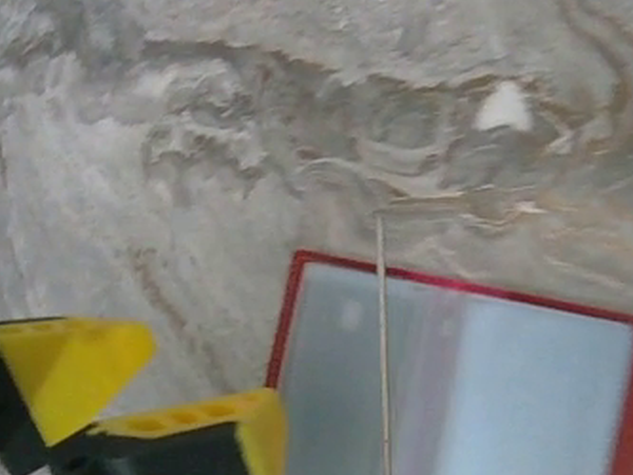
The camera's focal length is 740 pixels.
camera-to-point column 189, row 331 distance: 35.4 cm
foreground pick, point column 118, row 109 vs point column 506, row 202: point column 506, row 202
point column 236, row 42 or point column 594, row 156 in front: point column 594, row 156
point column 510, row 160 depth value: 24.5 cm
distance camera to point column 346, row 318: 28.4 cm
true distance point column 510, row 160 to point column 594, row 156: 3.0 cm
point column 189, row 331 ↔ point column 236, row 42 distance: 14.0 cm
